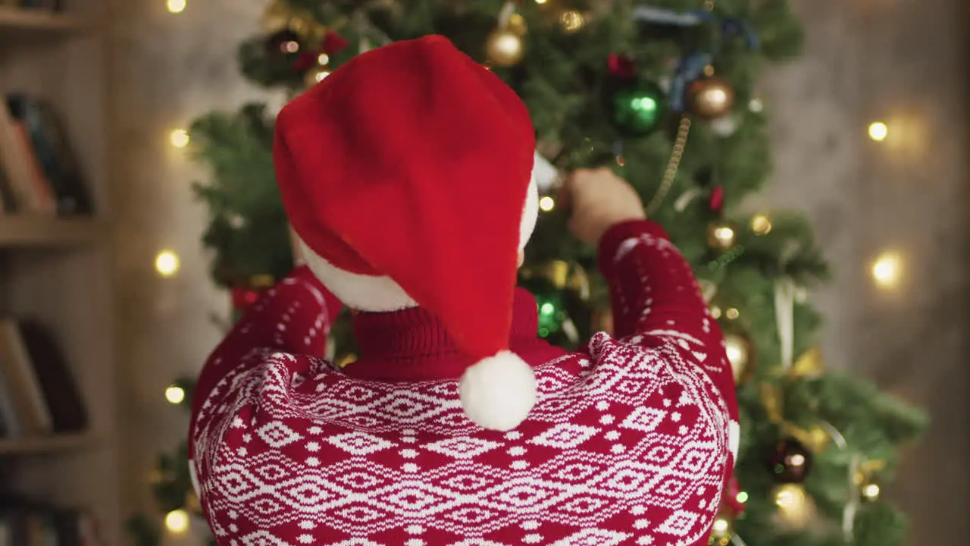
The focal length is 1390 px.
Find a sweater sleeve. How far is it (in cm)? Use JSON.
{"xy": [664, 308], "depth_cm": 138.5}
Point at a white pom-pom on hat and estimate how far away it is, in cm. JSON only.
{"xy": [498, 391], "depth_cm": 108.6}
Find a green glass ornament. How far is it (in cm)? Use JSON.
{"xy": [547, 305], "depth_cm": 162.9}
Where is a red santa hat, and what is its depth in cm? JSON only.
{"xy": [419, 202], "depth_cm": 109.1}
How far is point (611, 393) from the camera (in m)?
1.209
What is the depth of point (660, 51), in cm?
172.3
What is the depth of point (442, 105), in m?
1.134
